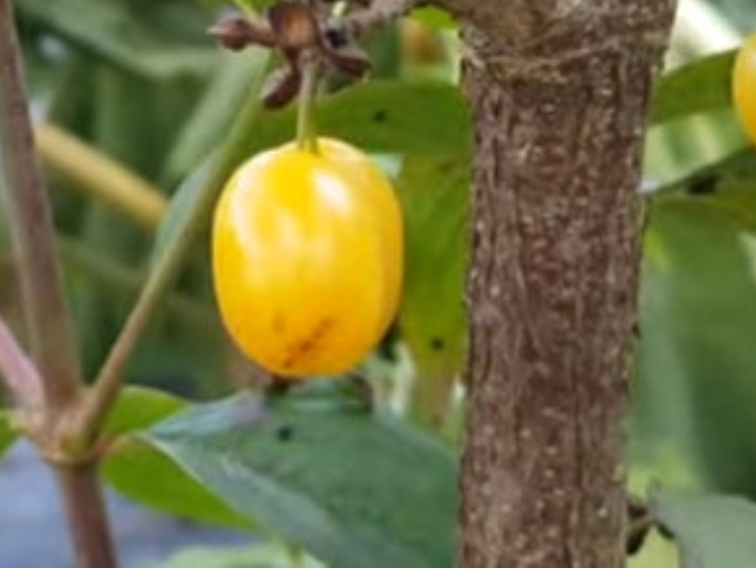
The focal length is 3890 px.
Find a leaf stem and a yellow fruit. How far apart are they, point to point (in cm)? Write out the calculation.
Leaf stem: pixel (162, 277), depth: about 32.8 cm
Yellow fruit: pixel (308, 259), depth: about 25.7 cm
Gap in the image plane: about 1.7 cm
Depth gap = 32.8 - 25.7 = 7.1 cm
Straight-line distance = sqrt(gap in the image plane^2 + depth gap^2) = sqrt(1.7^2 + 7.1^2) = 7.3 cm
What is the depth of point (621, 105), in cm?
26.8
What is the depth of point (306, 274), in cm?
25.6
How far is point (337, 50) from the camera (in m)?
0.264
